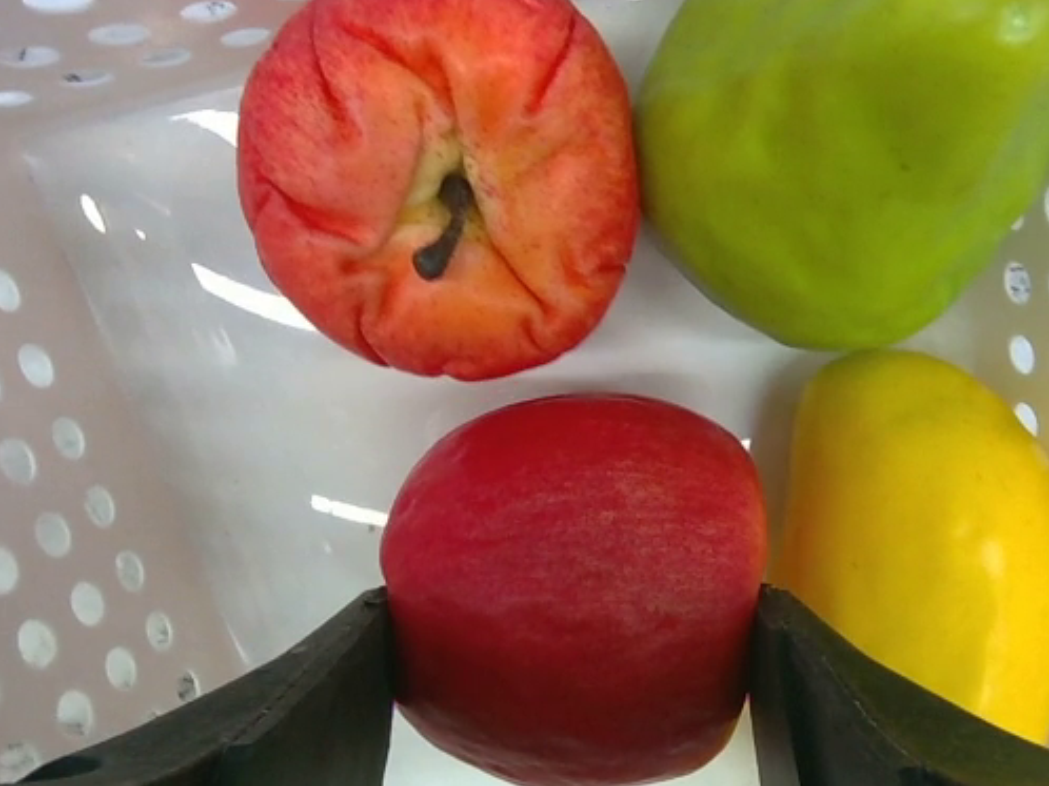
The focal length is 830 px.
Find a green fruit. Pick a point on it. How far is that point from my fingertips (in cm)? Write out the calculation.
Where the fingertips would meet: pixel (589, 614), depth ≈ 14.9 cm
Green fruit: pixel (847, 150), depth ≈ 10.8 cm
Ahead = object depth - fingertip depth = 10.8 - 14.9 = -4.1 cm
Right of the fingertips ≈ 3.6 cm
Down from the fingertips ≈ -6.6 cm
Total distance = sqrt(ahead^2 + right^2 + down^2) = sqrt((-4.1)^2 + 3.6^2 + (-6.6)^2) = 8.6 cm
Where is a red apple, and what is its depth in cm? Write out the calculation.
Location: (439, 182)
Edges: (239, 186), (637, 186)
Apparent size = 637 - 239 = 398 px
Actual size ≈ 5.9 cm
Distance from the camera = focal length * actual size / apparent size = 830 * 5.9 / 398 = 12.3 cm
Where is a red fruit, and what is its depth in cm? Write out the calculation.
Location: (576, 540)
Edges: (390, 593), (757, 593)
Apparent size = 757 - 390 = 367 px
Actual size ≈ 5.6 cm
Distance from the camera = focal length * actual size / apparent size = 830 * 5.6 / 367 = 12.7 cm
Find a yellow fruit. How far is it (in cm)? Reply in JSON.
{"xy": [925, 532], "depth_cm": 15.3}
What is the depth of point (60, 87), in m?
0.14
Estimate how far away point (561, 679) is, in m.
0.12
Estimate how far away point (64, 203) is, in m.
0.17
